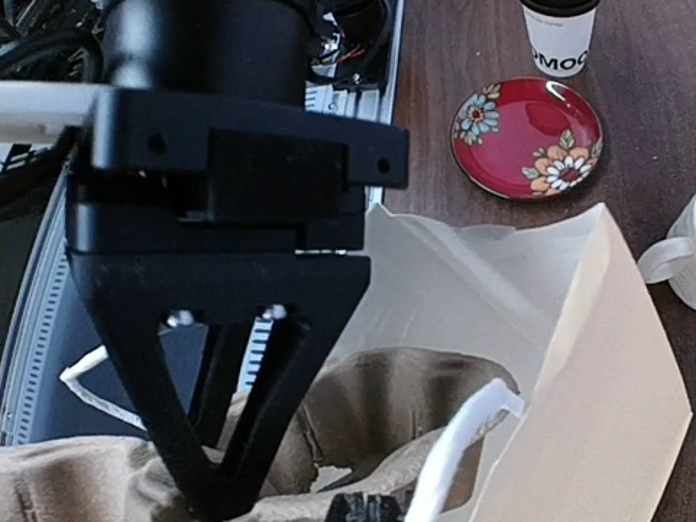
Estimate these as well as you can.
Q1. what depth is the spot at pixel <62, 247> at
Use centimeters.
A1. 65.5 cm

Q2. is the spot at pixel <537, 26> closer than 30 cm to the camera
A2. nope

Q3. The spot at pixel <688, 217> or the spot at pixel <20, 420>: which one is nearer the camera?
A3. the spot at pixel <688, 217>

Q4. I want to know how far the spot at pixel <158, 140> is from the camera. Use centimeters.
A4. 7.2 cm

